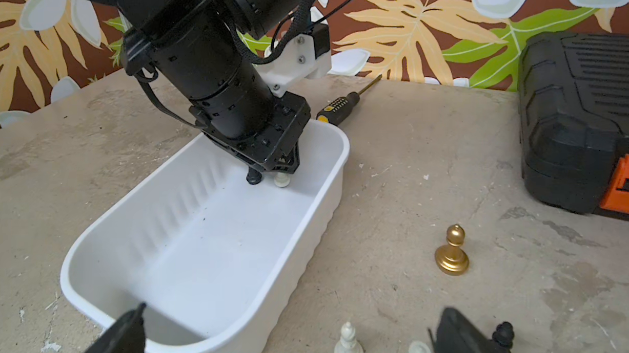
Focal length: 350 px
Prompt: Would the white storage box at x=203, y=246 have to shift to the right or to the left to be centred horizontally in the shot?
Response: right

Prompt: Is the screwdriver at x=339, y=108 to the right of the white storage box at x=203, y=246 or to the left of it, in the image?
Response: right

Prompt: Which way does the screwdriver at x=339, y=108 have to go in the picture to reach the white storage box at x=203, y=246? Up or down?
Response: down

Prompt: Does moving the gripper forward 4.2 inches result in the fingertips passing the white storage box at x=203, y=246? Yes or no?
Response: no

